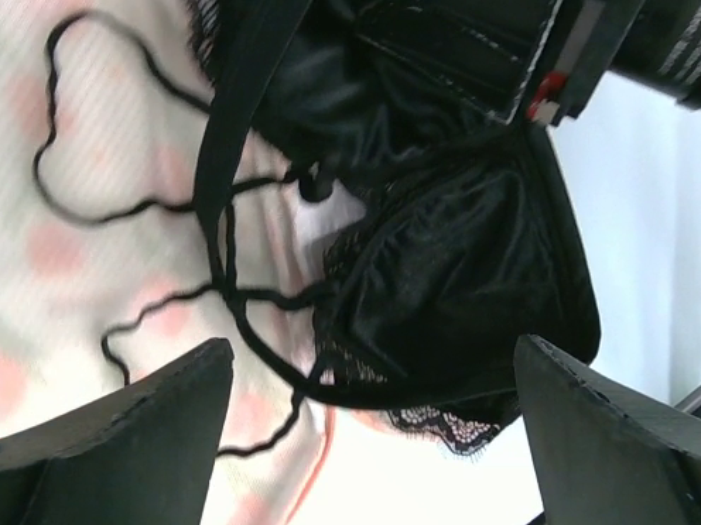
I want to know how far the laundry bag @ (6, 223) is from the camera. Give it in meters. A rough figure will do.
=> Around 0.20 meters.
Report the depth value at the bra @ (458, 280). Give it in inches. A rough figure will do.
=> That's 12 inches.
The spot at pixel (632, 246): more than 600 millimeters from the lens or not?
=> no
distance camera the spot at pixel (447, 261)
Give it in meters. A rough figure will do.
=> Somewhere near 0.30 meters.
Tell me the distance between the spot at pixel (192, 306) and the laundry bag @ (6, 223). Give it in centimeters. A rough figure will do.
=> That's roughly 7 centimeters.
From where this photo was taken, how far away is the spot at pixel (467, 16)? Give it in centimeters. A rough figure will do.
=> It's roughly 19 centimeters from the lens.
